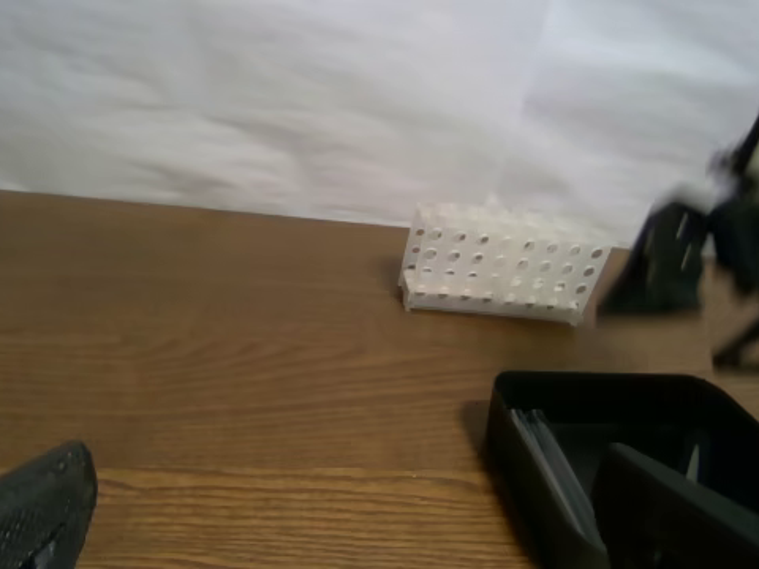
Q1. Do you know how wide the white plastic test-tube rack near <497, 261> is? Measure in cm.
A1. My estimate is 10.2 cm.

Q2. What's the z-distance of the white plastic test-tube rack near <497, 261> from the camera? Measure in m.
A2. I'd estimate 0.487 m.

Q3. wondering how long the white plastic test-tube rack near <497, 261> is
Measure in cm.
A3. I'd guess 19.1 cm.

